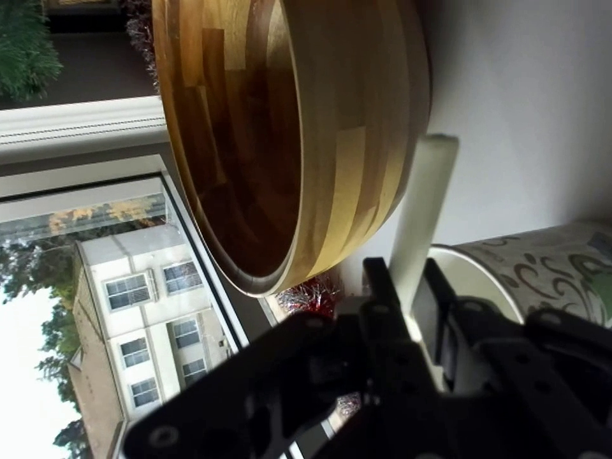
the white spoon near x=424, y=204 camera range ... 14 centimetres
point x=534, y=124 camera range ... 28 centimetres
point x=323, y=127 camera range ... 24 centimetres
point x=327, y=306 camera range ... 55 centimetres
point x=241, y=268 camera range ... 39 centimetres
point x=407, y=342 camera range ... 10 centimetres
